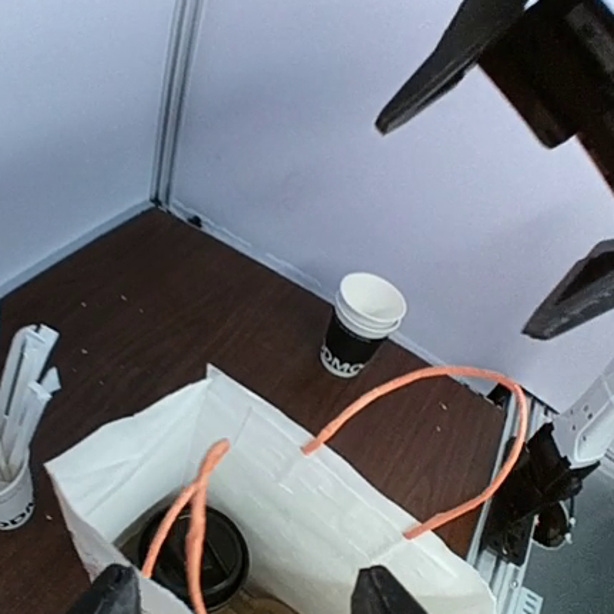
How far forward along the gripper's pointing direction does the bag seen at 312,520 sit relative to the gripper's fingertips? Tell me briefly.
14.8 centimeters from the fingertips.
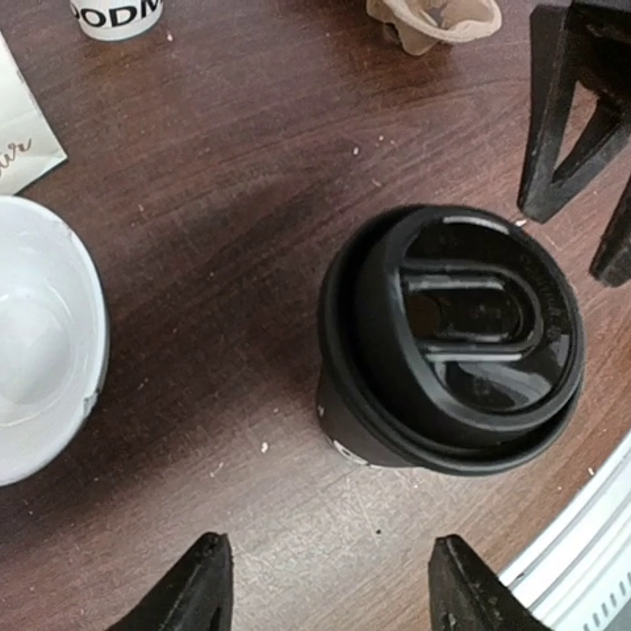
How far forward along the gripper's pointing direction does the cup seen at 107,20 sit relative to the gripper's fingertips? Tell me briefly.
20.7 centimeters from the fingertips.
